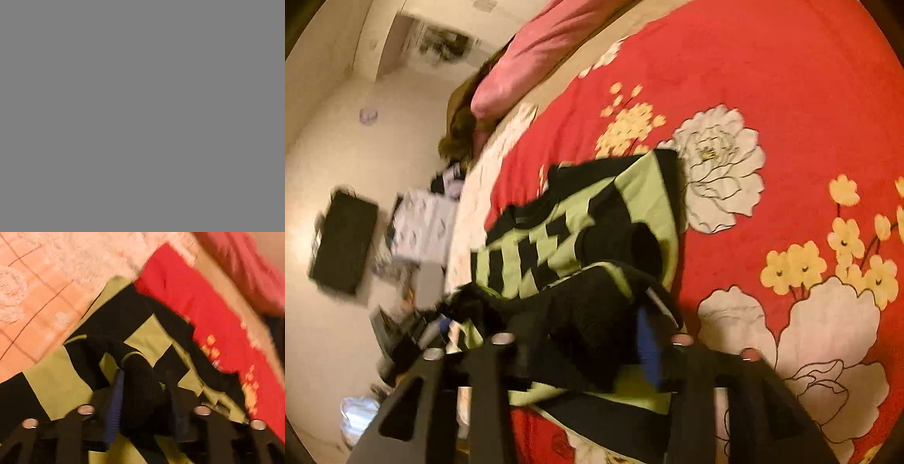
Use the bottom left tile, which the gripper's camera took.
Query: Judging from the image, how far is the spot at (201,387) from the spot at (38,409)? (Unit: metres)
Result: Roughly 0.208 meters.
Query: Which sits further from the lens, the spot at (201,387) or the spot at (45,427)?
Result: The spot at (201,387).
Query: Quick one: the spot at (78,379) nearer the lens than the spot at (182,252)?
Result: Yes.
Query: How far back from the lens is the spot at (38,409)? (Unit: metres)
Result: Roughly 0.116 meters.
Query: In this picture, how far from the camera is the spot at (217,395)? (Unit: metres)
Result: Roughly 0.287 meters.
